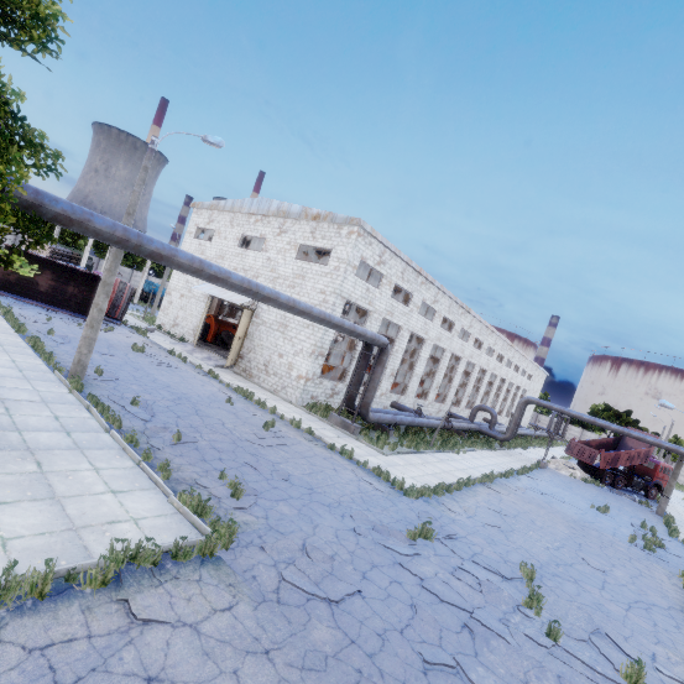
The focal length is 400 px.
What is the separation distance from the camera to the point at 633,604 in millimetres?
12045

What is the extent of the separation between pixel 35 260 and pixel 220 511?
84.1ft

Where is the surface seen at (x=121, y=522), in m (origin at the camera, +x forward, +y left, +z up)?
(7.03, 4.05, -3.31)

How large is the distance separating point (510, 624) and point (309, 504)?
521 centimetres

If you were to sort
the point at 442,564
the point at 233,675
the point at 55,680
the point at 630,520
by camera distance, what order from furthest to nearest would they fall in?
the point at 630,520
the point at 442,564
the point at 233,675
the point at 55,680

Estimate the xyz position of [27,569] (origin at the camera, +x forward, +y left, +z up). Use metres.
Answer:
(4.85, 4.03, -2.92)

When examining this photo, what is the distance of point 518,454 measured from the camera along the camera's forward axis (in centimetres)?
3702

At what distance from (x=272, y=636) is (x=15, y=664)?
3153 millimetres

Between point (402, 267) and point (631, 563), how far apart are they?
1960 centimetres

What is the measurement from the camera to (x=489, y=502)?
56.7 feet

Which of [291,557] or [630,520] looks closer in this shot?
[291,557]

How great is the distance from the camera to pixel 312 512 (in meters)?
10.2

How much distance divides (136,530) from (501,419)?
5930 centimetres

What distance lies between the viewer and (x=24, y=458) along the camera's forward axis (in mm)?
7856

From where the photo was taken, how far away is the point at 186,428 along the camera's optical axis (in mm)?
12868

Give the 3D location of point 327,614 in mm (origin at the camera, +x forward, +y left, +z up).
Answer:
(6690, 266, -4655)

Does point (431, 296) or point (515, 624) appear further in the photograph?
point (431, 296)

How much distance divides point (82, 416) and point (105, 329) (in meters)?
15.6

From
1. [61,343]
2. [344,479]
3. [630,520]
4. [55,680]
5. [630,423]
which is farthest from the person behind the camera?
[630,423]

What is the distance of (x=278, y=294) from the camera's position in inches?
551

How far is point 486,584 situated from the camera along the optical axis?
9.67m

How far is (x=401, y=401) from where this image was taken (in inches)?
1308

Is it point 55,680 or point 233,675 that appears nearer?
point 55,680
